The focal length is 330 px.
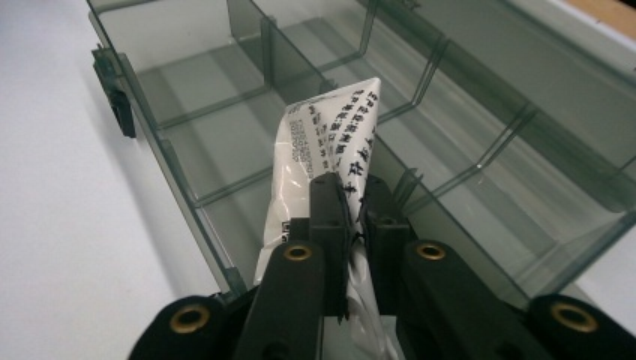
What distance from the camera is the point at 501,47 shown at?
0.705ft

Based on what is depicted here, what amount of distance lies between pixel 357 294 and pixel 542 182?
128 mm

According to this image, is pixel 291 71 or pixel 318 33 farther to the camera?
pixel 318 33

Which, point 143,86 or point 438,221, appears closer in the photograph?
point 438,221

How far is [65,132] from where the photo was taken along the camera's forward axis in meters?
0.154

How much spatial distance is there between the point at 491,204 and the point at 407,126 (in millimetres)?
55

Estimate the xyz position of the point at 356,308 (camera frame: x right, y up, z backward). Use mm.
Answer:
(9, -31, -78)

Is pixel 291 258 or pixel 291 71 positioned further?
pixel 291 71

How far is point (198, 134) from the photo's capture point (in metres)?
0.158

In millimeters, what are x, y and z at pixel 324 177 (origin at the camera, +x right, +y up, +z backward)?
(2, 1, -97)

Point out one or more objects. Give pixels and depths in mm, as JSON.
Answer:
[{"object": "divided tray", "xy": [227, 143], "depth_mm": 157}, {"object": "packet", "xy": [326, 143], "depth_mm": 98}]

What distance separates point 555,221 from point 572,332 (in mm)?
117

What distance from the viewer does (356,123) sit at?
0.096 meters

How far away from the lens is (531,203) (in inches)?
5.88

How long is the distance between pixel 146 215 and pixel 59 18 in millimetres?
157

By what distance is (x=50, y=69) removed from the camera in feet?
0.576

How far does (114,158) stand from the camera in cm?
14.9

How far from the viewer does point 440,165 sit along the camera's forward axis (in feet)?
0.518
